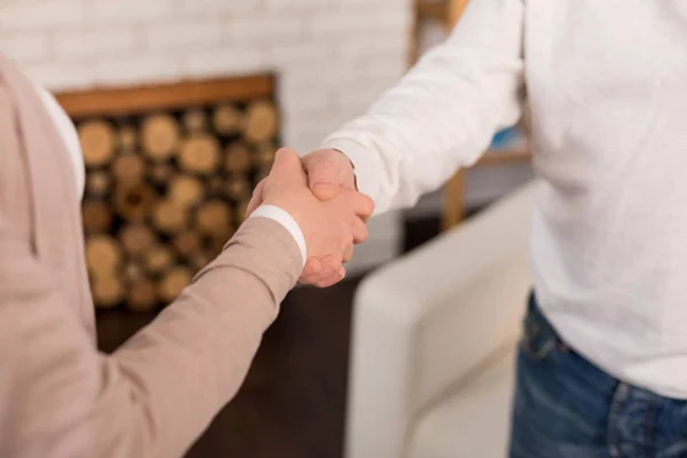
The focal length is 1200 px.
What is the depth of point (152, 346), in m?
1.148
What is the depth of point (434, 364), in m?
1.804
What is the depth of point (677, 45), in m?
1.303
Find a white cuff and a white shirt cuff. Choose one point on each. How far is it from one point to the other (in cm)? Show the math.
White cuff: at (362, 168), depth ≈ 132.7 cm
White shirt cuff: at (285, 223), depth ≈ 123.4 cm
Difference across the image ≈ 10.1 cm
Depth difference = 132.7 − 123.4 = 9.3 cm
Distance = √(difference across the image² + depth difference²) = √(10.1² + 9.3²) = 13.7 cm
